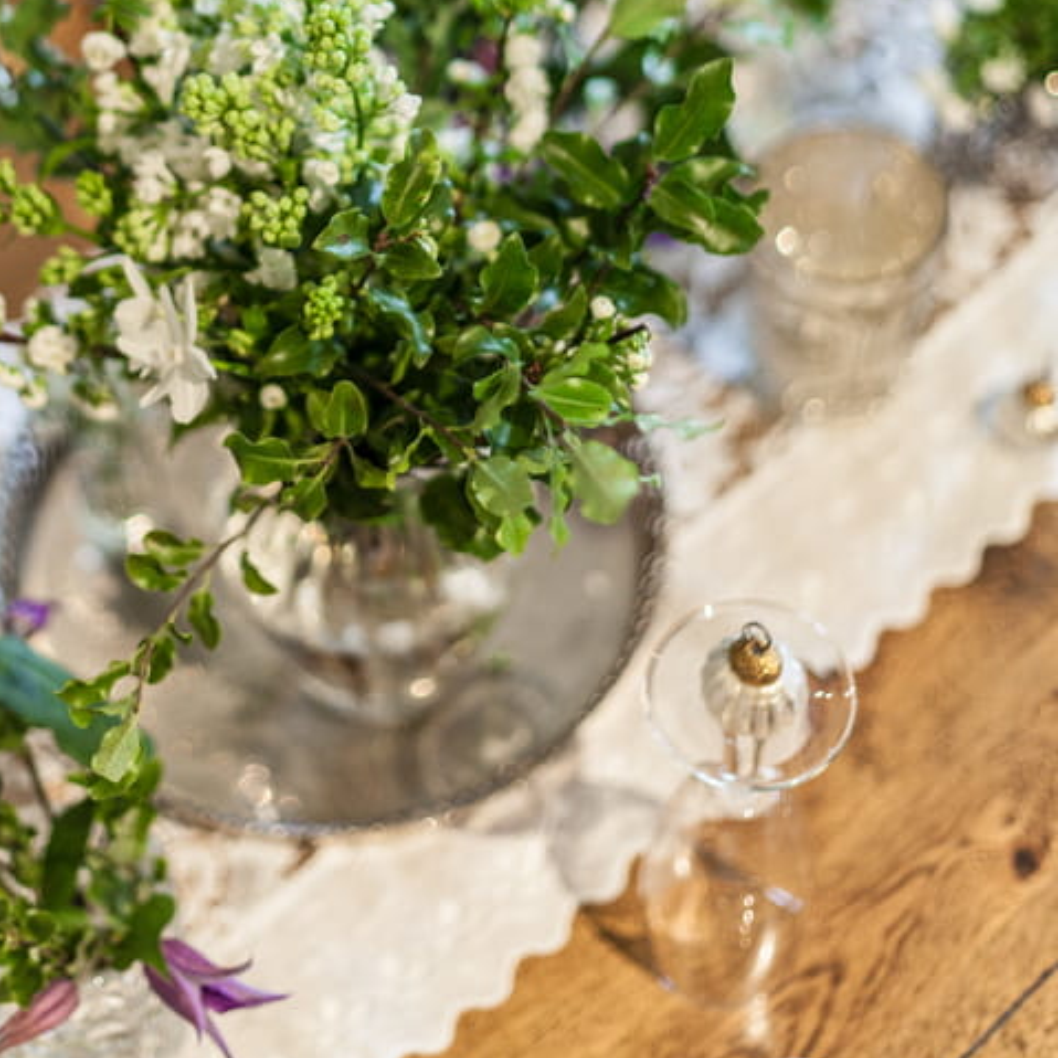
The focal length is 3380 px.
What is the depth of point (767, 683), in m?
1.324
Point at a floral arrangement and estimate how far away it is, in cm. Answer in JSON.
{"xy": [358, 177], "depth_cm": 126.7}
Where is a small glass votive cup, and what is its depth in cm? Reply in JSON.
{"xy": [842, 266], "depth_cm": 154.2}
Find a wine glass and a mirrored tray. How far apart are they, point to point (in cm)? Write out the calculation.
Wine glass: pixel (736, 789), depth ≈ 136.6 cm
Mirrored tray: pixel (303, 741), depth ≈ 148.9 cm
Difference across the image ≈ 17.9 cm
Depth difference = 148.9 - 136.6 = 12.3 cm
Distance = sqrt(difference across the image^2 + depth difference^2) = sqrt(17.9^2 + 12.3^2) = 21.7 cm
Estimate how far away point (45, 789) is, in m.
1.466
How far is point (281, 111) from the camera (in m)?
1.244
